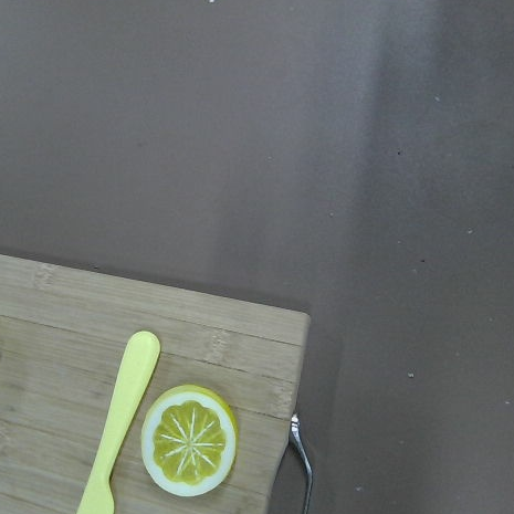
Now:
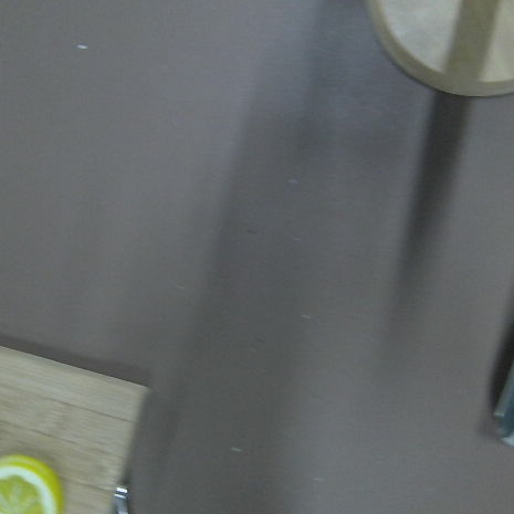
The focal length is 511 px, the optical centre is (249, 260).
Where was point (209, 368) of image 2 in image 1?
[371, 292]
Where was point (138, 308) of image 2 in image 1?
[292, 238]
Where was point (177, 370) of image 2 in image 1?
[338, 297]
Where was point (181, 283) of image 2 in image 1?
[334, 209]
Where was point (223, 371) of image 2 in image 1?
[387, 294]
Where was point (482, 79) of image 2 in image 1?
out of view
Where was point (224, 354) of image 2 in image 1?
[387, 276]
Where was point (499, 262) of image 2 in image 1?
out of view
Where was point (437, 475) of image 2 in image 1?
out of view
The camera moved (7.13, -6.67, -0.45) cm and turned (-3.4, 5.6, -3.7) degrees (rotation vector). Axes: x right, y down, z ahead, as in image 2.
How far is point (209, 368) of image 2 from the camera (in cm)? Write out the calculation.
Match in image 1: (371, 292)
Lens distortion: small
With the camera's turn undone = (371, 292) rotated by (3.4, -5.6, 3.7) degrees = (318, 267)
Shift in x = 318 - 209 = 109 px
Pixels from centre = 318 - 249 = 69 px
Depth = (focal length * move right - pixels from centre * move ahead) / shift = (511 * 7.13 - 69 * (-0.45)) / 109 = (3643.43 - (-31.05)) / 109 = 3674.48 / 109 = 33.7 cm
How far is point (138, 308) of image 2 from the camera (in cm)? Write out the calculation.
Match in image 1: (292, 238)
Lens distortion: small
With the camera's turn undone = (292, 238) rotated by (3.4, -5.6, 3.7) degrees = (244, 209)
Shift in x = 244 - 138 = 106 px
Pixels from centre = 244 - 249 = -5 px
Depth = (focal length * move right - pixels from centre * move ahead) / shift = (511 * 7.13 - (-5) * (-0.45)) / 106 = (3643.43 - 2.25) / 106 = 3641.18 / 106 = 34.4 cm
